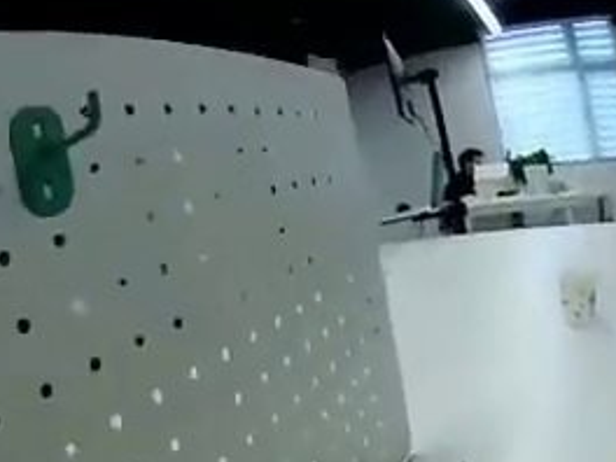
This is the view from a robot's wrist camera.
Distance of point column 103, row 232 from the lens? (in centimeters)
19.7cm

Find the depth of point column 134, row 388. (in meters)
0.195m

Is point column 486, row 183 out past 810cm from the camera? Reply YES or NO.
NO

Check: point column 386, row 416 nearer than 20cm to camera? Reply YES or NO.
NO

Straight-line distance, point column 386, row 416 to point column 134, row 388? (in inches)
10.9in

